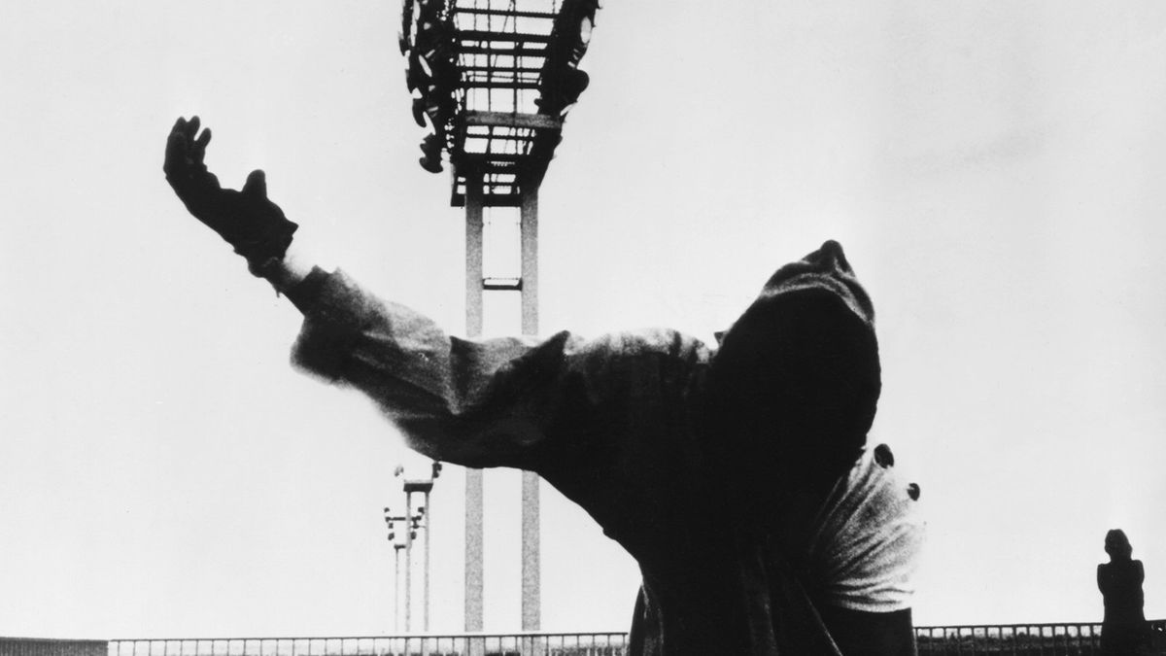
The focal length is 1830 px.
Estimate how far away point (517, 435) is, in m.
2.446
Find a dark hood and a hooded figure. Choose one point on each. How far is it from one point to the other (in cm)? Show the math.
Dark hood: at (798, 376), depth ≈ 236.5 cm
Hooded figure: at (674, 452), depth ≈ 249.1 cm
Gap in the image plane ≈ 18.7 cm
Depth gap = 249.1 - 236.5 = 12.6 cm
Total distance = sqrt(gap in the image plane^2 + depth gap^2) = sqrt(18.7^2 + 12.6^2) = 22.5 cm
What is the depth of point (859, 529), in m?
2.604
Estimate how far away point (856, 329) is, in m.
2.320
